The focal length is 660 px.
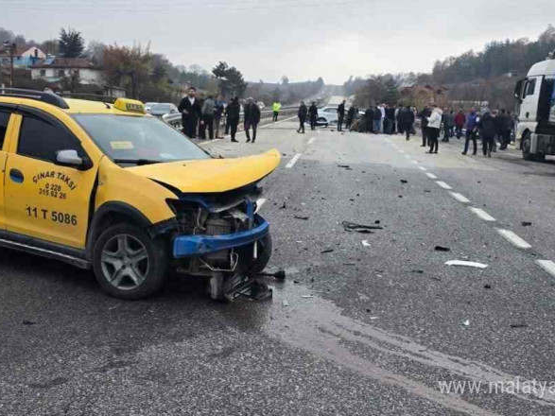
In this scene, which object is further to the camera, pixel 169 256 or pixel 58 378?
pixel 169 256

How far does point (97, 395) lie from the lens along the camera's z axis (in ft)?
11.8

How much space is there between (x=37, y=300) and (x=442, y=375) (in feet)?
10.4

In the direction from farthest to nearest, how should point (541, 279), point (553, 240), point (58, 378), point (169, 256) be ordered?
point (553, 240)
point (541, 279)
point (169, 256)
point (58, 378)

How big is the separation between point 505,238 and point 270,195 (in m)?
4.51

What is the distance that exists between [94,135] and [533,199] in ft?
30.8

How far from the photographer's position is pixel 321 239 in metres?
7.94

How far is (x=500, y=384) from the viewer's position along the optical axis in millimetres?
3911

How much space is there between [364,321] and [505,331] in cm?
103

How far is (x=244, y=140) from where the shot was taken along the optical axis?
89.0 ft

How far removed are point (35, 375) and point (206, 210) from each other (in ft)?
5.87

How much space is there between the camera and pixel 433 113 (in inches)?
966

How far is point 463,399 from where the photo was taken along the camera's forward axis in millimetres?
3697

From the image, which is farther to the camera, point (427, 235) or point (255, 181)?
point (427, 235)

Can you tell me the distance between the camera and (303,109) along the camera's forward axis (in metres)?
35.9

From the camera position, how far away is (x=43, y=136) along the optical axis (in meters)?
5.81

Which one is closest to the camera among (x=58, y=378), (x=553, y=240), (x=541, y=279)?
(x=58, y=378)

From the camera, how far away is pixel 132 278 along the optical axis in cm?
525

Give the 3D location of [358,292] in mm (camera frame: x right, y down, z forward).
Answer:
(708, 737, 5741)

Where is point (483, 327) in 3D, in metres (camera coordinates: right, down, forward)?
(1.54, 0.89, 4.92)

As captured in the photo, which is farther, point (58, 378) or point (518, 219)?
point (518, 219)

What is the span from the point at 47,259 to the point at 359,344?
3.48 meters

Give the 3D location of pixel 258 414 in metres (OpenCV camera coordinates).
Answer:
(-0.10, 1.08, 3.43)
